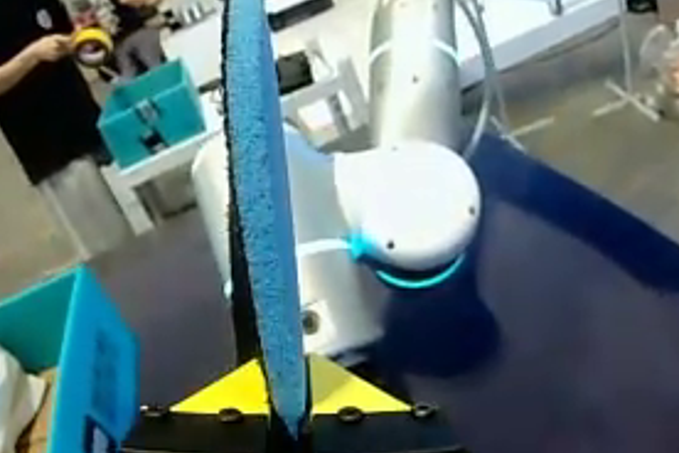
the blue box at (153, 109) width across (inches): 12
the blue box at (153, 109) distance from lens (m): 1.43
